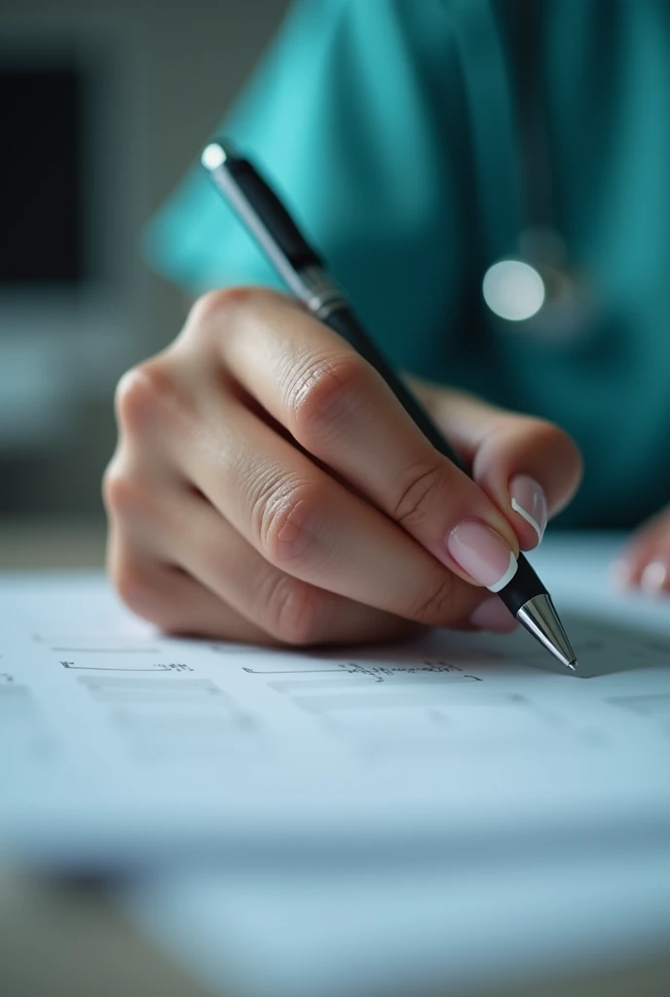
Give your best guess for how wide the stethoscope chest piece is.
Approximately 0.038 m.
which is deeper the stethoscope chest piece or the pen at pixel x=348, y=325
The stethoscope chest piece.
